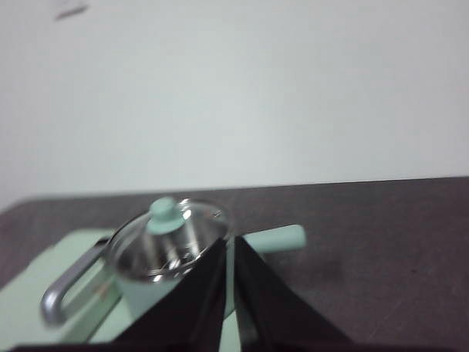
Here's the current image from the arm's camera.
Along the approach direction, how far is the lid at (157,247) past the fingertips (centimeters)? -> approximately 29 cm
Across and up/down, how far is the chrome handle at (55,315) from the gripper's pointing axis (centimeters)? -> left 19 cm, then down 22 cm
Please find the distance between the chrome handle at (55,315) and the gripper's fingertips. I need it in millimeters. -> approximately 354 mm
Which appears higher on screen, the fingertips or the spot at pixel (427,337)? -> the fingertips
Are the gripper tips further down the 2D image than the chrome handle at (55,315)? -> no
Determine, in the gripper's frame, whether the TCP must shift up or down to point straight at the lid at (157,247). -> down
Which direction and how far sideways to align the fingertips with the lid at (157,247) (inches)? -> left 4 in
